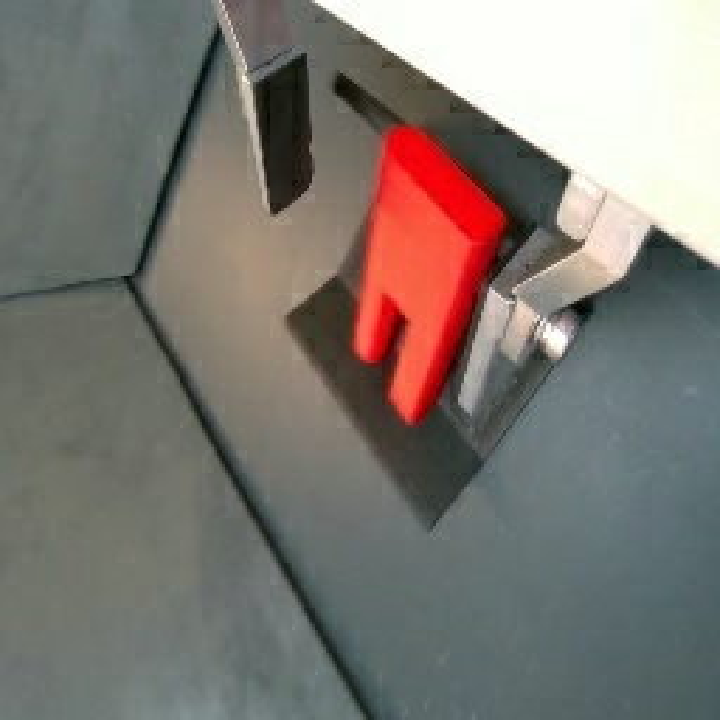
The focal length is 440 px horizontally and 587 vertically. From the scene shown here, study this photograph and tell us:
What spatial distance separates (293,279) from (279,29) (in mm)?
167

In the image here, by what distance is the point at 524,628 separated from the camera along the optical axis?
0.23m

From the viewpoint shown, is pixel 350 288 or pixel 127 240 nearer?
pixel 350 288

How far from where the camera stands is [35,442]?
343mm

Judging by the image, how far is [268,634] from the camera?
11.53 inches

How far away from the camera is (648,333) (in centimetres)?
19.1

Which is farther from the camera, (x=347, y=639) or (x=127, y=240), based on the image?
(x=127, y=240)

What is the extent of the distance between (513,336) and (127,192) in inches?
13.79

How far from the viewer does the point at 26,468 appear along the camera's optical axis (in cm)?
33.6

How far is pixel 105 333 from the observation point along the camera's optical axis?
0.38 meters

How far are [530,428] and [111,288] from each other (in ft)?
1.19

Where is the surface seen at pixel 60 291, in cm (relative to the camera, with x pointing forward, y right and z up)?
(39.6, -26.5, 4.7)

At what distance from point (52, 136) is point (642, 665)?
45.9 centimetres

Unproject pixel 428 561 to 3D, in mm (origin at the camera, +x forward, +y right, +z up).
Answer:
(256, 45, -88)

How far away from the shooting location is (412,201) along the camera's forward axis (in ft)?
0.54

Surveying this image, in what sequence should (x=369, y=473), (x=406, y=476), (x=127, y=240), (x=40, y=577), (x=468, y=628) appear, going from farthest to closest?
(x=127, y=240) → (x=40, y=577) → (x=369, y=473) → (x=468, y=628) → (x=406, y=476)

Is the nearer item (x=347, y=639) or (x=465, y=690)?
(x=465, y=690)

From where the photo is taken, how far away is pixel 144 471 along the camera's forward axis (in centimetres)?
33.4

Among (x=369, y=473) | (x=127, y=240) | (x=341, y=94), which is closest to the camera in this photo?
(x=341, y=94)

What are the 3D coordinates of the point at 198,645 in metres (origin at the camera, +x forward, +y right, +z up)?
(0.291, -0.103, -0.143)

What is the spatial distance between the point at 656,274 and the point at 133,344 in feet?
1.21

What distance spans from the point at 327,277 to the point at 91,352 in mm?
228

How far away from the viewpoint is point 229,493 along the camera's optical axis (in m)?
0.33
